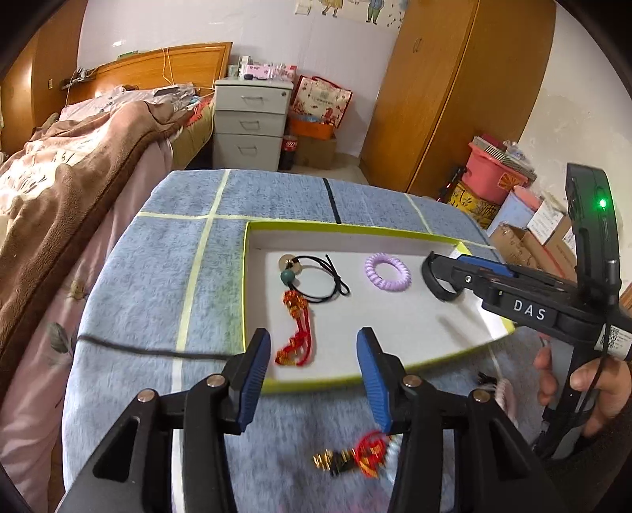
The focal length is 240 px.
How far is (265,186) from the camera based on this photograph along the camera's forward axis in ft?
1.067

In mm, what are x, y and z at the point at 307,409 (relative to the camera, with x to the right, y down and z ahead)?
(-4, 95, 149)

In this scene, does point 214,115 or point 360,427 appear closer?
point 360,427

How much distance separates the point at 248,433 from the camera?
0.424 feet

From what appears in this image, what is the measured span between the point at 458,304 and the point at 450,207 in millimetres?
275

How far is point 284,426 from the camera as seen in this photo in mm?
138

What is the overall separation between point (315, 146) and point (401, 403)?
160.3 cm

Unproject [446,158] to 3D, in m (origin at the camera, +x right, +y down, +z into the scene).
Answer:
(0.623, -0.531, 0.918)

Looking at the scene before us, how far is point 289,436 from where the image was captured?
134 mm

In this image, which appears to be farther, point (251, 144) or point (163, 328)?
point (251, 144)

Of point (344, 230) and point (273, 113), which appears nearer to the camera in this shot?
point (344, 230)

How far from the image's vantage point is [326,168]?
1575 millimetres

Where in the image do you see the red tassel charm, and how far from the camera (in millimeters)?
[296,336], 178 millimeters

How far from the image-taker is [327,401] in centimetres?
15.6

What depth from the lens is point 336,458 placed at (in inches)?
4.78

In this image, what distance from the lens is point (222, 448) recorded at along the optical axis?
0.052 m

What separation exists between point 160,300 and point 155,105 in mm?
1222

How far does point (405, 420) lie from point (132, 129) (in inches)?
31.71
